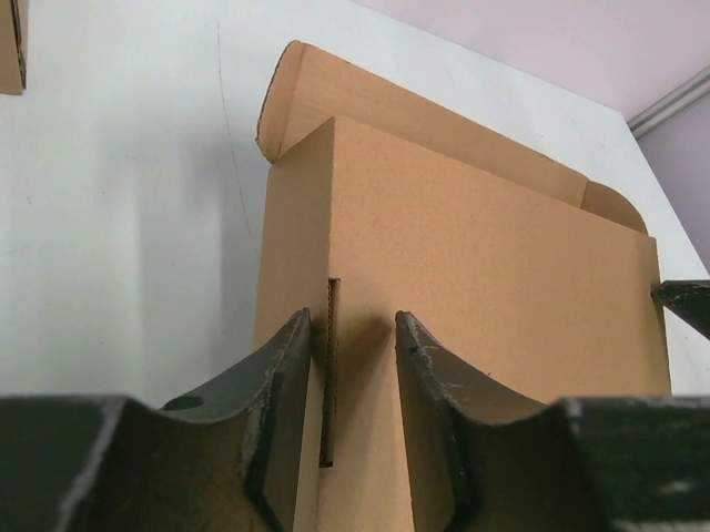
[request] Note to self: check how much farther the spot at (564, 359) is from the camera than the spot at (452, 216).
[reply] Approx. 3.0 cm
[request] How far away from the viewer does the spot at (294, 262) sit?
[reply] Approx. 16.7 cm
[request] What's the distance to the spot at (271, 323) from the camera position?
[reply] Approx. 17.4 cm
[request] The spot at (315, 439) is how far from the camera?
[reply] Approx. 13.3 cm
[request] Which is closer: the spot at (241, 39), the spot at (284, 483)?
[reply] The spot at (284, 483)
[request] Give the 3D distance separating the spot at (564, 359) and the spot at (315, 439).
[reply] Approx. 14.2 cm
